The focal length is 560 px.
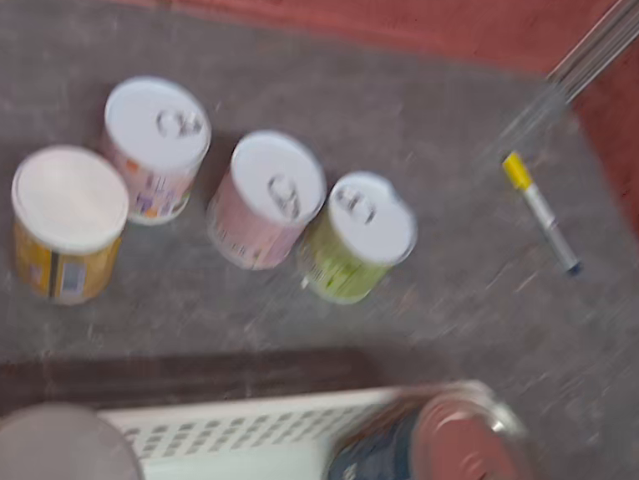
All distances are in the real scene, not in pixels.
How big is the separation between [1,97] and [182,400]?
0.262 meters

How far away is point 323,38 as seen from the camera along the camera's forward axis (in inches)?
25.34

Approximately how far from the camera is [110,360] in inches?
14.06

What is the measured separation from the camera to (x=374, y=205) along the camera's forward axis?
0.456 m

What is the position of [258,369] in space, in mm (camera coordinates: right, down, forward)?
(-47, 90, 405)

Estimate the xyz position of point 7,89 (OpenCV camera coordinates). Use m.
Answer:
(-0.246, -0.109, 0.430)

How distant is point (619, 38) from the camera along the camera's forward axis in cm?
81.2

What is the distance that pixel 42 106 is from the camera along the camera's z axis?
0.436 m

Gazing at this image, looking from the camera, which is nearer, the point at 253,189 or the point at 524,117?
the point at 253,189

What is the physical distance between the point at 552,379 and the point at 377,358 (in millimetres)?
186

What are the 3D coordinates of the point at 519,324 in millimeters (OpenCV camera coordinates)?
(184, 78, 553)

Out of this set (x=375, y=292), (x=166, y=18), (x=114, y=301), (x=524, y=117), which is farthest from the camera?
(x=524, y=117)

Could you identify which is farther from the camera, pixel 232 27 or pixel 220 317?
pixel 232 27

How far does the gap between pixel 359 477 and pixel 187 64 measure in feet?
1.240

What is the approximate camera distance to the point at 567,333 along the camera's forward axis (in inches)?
22.75

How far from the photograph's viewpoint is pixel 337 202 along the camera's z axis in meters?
0.438

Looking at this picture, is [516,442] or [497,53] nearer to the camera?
[516,442]

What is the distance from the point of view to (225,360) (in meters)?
0.396

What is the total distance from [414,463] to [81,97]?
1.212ft

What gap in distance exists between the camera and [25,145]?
41.2 cm

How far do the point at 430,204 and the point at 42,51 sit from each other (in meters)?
0.377

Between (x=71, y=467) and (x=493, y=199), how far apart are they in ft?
1.750

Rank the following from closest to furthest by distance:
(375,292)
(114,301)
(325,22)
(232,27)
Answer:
1. (114,301)
2. (375,292)
3. (232,27)
4. (325,22)
